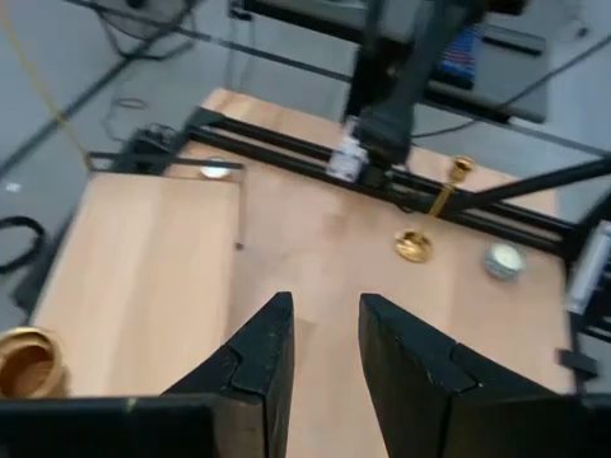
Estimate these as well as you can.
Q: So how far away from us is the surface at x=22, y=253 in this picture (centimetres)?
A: 144.3 centimetres
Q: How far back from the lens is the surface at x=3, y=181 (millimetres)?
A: 1673 millimetres
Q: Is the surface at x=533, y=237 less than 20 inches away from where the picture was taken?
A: no
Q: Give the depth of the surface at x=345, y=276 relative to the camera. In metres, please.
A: 0.659 metres
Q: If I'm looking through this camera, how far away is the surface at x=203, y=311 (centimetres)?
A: 43.3 centimetres
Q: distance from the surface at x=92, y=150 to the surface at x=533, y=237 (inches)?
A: 71.3 inches
